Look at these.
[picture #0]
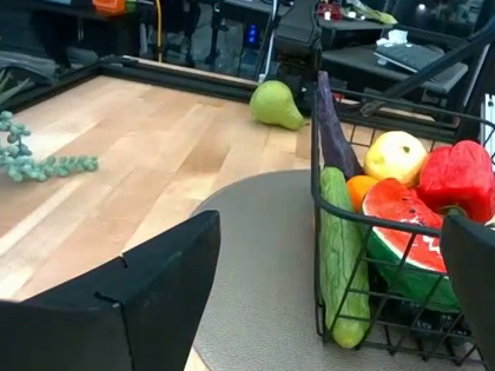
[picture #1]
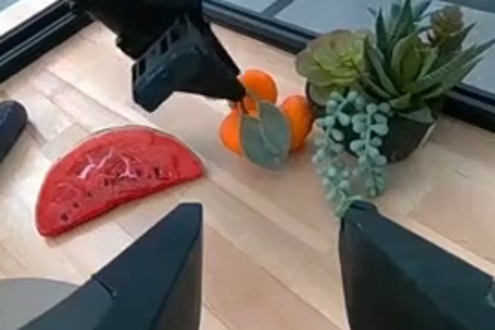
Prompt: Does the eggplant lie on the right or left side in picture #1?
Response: left

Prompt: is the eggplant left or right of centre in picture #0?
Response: right

